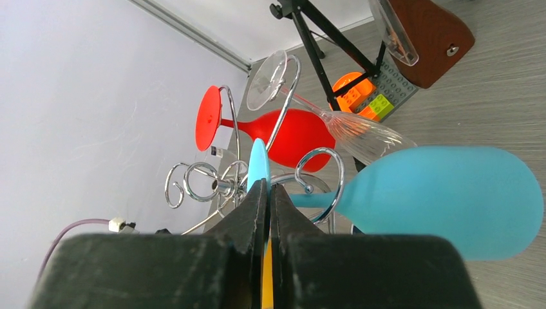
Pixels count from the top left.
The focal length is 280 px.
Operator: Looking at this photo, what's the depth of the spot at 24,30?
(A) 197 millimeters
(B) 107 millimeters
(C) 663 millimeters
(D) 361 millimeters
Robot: (C)
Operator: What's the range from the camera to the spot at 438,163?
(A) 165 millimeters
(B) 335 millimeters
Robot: (A)
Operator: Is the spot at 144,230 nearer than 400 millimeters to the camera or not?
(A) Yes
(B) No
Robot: (B)
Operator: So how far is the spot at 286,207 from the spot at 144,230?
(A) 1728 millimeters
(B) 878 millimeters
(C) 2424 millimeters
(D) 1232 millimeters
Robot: (B)
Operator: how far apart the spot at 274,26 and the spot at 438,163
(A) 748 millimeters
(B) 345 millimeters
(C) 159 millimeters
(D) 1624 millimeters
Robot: (A)
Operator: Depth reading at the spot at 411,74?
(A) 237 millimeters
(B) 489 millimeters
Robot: (B)
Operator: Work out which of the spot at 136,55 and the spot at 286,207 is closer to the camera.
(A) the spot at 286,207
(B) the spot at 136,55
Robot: (A)
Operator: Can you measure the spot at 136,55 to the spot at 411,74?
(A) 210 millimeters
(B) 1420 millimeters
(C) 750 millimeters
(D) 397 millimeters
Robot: (C)
